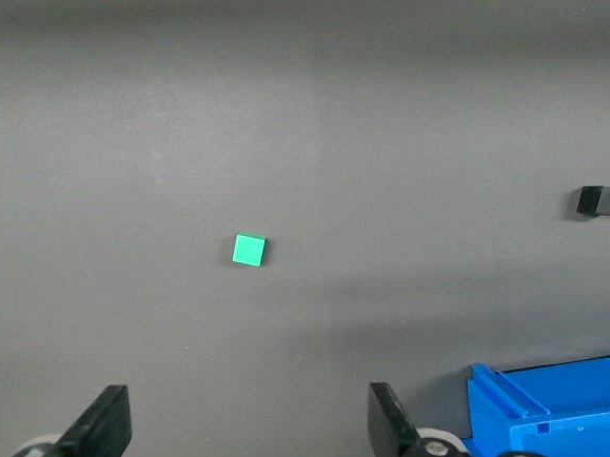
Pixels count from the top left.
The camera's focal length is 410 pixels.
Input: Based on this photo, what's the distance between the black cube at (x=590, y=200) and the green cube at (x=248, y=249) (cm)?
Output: Looks like 45.6 cm.
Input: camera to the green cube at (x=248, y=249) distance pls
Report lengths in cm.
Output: About 52.8 cm.
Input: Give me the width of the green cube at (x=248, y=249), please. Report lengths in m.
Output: Close to 0.039 m.
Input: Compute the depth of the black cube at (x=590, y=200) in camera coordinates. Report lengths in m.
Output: 0.534 m from the camera.
